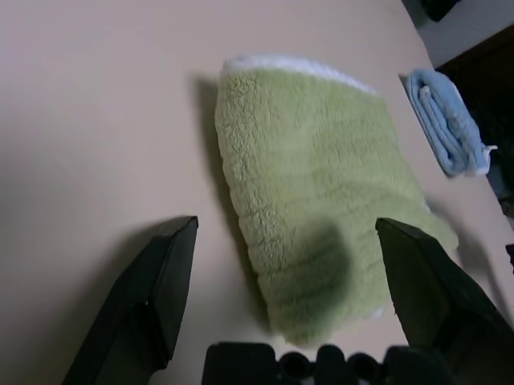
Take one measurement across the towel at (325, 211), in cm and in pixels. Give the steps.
Real size: about 13.4 cm
Endpoints: (245, 57), (377, 309)
Size in pixels = sqrt((377 - 245)^2 + (309 - 57)^2) = 284 px
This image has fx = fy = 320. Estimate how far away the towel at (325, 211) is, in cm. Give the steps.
Depth = focal length * real size / size in pixels = 320 * 13.4 / 284 = 15.1 cm
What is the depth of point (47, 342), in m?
0.09
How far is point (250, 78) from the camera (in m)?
0.14
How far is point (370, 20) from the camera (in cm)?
48.0
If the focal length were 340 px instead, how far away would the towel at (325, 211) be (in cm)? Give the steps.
Depth = focal length * real size / size in pixels = 340 * 13.4 / 284 = 16.0 cm
